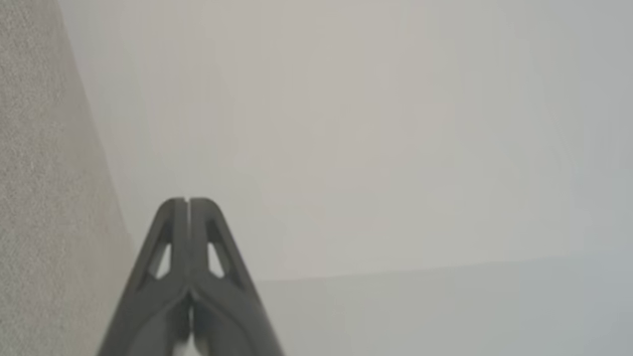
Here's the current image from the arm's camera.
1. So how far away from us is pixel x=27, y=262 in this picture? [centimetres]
The camera is separated from pixel x=27, y=262 by 24.0 centimetres.
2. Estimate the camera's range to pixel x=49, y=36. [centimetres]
The estimated depth of pixel x=49, y=36 from the camera is 31.3 centimetres.
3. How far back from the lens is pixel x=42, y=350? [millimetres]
From the lens, pixel x=42, y=350 is about 246 millimetres away.
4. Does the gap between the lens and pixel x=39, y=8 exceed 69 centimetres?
No.
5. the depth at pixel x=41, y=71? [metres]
Along the camera's viewing axis, pixel x=41, y=71 is 0.289 metres out.
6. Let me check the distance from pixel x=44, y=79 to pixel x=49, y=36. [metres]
The vector from pixel x=44, y=79 to pixel x=49, y=36 has a length of 0.044 metres.
